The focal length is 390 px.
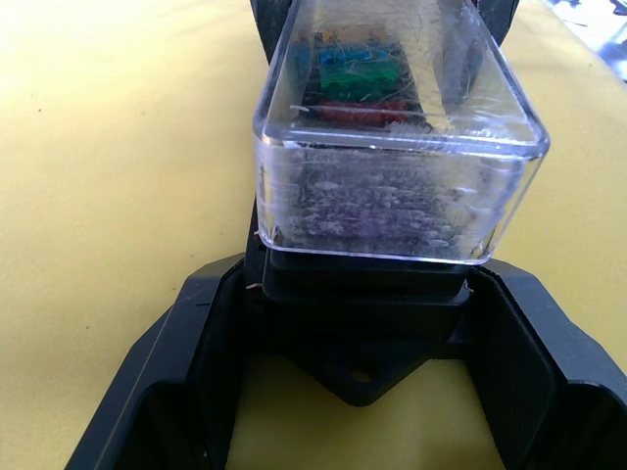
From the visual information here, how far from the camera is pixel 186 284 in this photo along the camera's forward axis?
75 millimetres

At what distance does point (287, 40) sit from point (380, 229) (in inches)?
1.80

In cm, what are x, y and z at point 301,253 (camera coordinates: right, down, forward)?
(-0.2, 0.3, 6.6)

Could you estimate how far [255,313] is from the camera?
7.7 centimetres

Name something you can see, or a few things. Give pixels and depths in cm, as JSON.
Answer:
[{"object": "fuse box", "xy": [359, 294], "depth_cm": 7.0}]

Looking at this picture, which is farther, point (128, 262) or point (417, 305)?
point (128, 262)

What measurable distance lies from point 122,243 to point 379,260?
0.077 meters

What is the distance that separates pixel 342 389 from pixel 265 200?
0.133 feet

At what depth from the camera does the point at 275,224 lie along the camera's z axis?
0.202ft

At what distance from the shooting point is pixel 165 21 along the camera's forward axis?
21.3 cm

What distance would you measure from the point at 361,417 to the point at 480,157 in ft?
0.191

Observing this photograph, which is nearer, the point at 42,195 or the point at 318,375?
the point at 318,375

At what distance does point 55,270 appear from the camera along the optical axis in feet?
0.335

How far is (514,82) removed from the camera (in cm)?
6.8

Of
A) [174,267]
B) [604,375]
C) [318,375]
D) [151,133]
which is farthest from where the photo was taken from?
[151,133]

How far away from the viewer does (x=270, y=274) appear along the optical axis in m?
0.071

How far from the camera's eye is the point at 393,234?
0.203ft

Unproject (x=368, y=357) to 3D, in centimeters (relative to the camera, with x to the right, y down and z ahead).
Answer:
(1.1, 2.5, 7.6)
